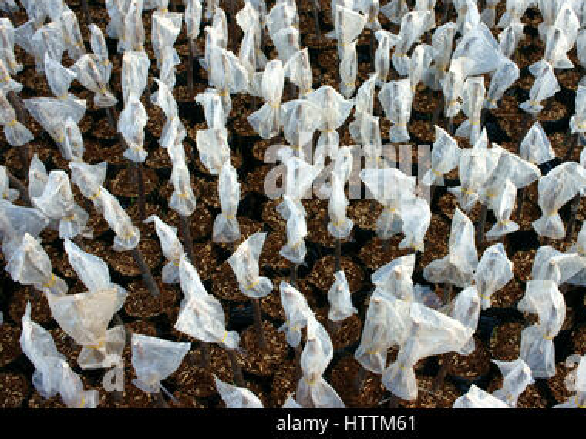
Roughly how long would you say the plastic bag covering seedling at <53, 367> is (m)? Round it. About 0.2 m
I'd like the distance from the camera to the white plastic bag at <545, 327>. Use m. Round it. About 2.4 m
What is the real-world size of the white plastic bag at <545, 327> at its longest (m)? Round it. About 0.2 m
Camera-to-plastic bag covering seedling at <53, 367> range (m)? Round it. About 2.3 m
